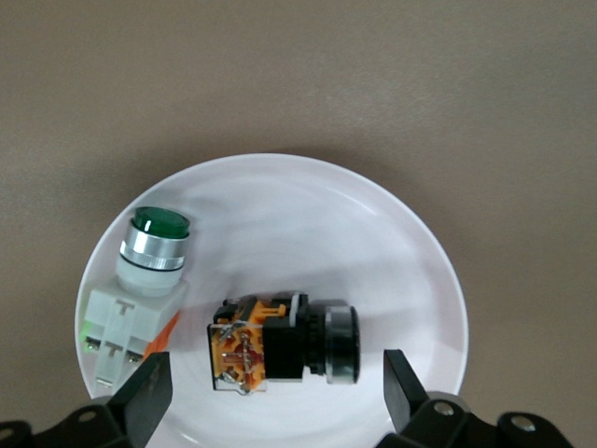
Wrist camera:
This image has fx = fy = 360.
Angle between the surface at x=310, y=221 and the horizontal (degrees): 13
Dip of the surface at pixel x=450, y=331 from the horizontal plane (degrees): 40
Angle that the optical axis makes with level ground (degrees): 77
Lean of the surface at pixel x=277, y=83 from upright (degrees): 90
